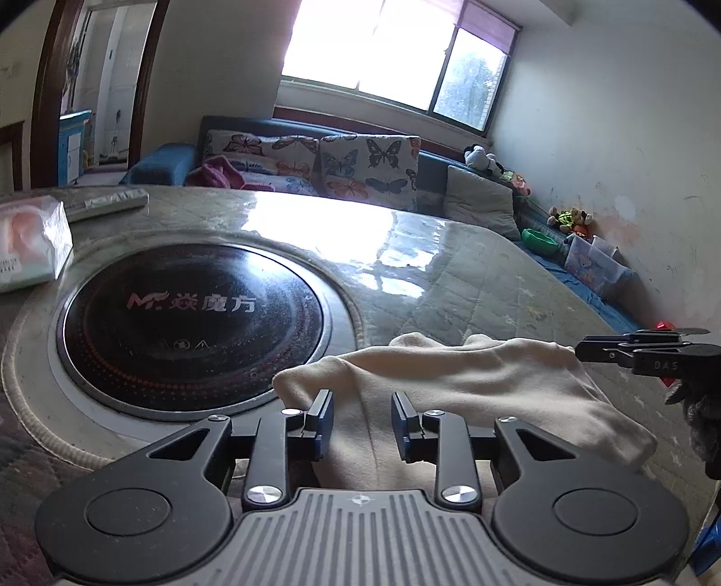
The distance from the camera to pixel (233,405) is 18 cm.
From the viewpoint of this photo, pixel (563,201) is 206 cm away.
Seen from the camera, the dark round hotplate located at (194,314) lies at a depth of 24 cm.
Seen from the camera, pixel (177,250) lies at a depth of 31 cm.
Behind pixel (540,392), at a greater camera distance, sits pixel (389,125), by 216 cm.
Along the camera's viewing axis, pixel (330,496) is 6 cm out.
The Euclidean distance from pixel (620,135) to the dark round hotplate located at (194,314) measures 261 cm.
